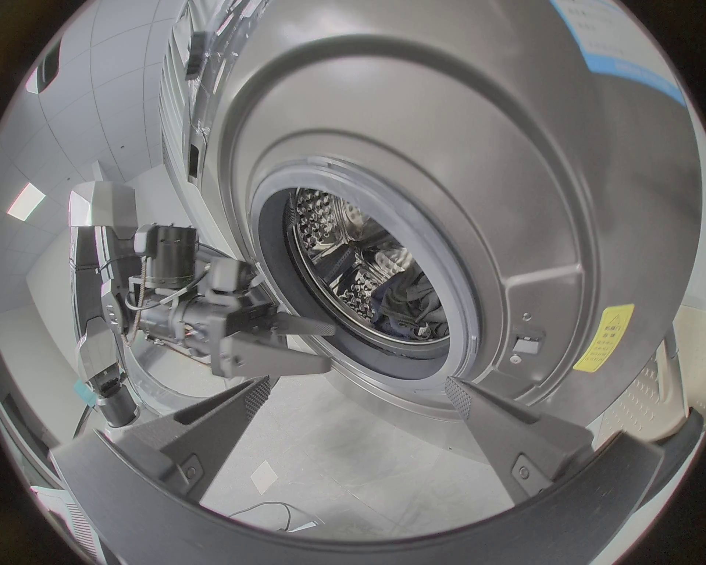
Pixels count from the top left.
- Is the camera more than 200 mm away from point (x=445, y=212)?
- Nope.
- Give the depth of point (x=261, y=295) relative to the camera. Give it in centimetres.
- Somewhere near 34.9 cm.
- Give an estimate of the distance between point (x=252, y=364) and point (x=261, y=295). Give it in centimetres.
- Roughly 25.9 cm.
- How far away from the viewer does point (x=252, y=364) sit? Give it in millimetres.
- I'd estimate 116 mm.
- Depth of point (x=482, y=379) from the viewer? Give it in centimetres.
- 13.6 cm or so.
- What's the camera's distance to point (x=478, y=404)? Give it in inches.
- 2.6 in.
